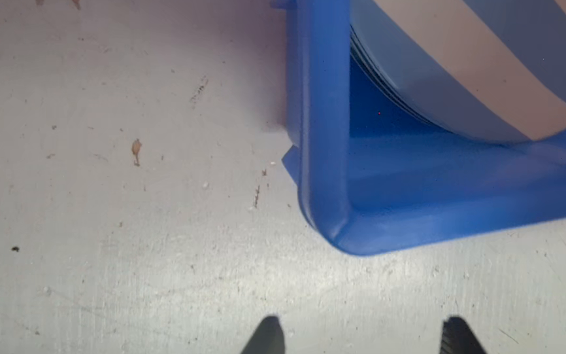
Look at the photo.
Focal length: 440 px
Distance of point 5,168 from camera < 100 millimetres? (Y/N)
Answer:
N.
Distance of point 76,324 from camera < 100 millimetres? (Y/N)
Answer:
N.
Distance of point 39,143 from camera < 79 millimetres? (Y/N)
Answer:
N.
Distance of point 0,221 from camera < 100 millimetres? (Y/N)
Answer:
N.
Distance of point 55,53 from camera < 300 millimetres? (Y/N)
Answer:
Y.
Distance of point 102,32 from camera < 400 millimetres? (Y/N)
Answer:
Y.
